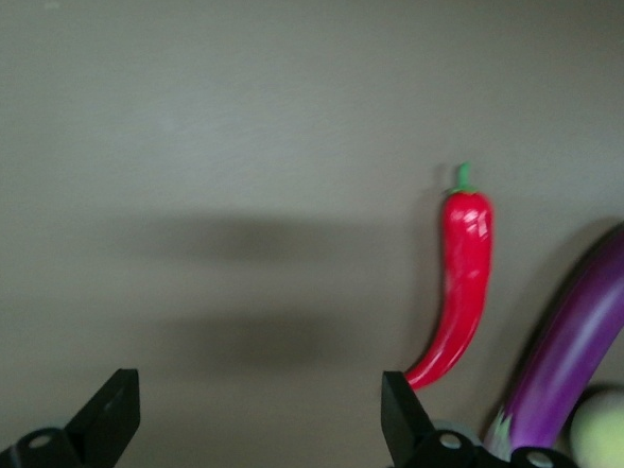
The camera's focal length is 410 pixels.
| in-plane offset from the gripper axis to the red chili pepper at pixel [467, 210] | 127 millimetres right / 61 millimetres up |
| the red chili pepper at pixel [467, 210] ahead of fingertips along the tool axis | 109 millimetres |
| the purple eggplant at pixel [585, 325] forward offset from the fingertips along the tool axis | 114 millimetres |
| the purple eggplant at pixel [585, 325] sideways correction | 214 millimetres right |
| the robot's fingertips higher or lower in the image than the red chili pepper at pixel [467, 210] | lower |
